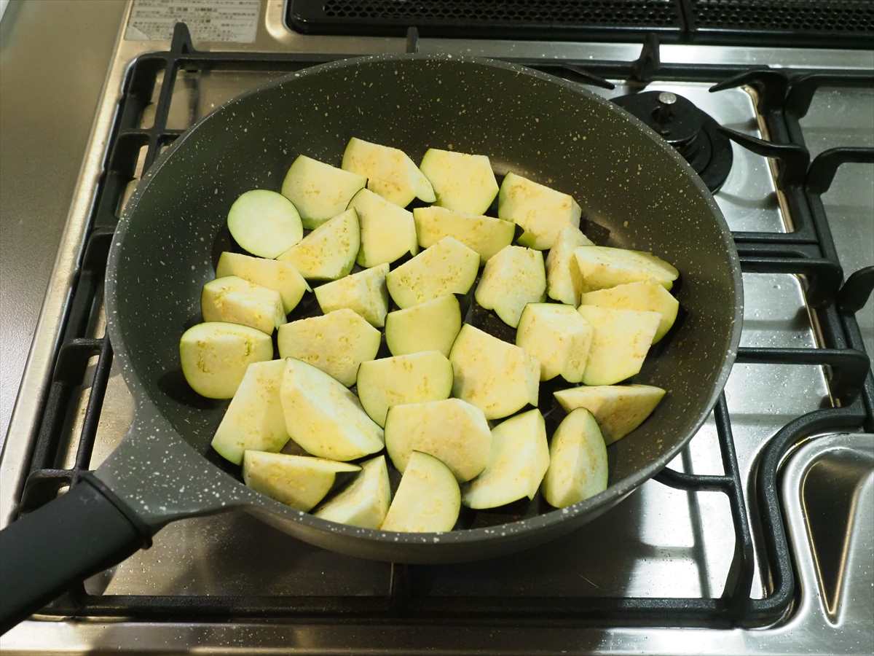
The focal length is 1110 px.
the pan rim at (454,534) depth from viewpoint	43 centimetres.
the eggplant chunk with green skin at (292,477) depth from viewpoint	49 centimetres.
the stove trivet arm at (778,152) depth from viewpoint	60 centimetres.
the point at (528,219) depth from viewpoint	60 centimetres.
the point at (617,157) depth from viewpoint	59 centimetres.
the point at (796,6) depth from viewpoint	69 centimetres.
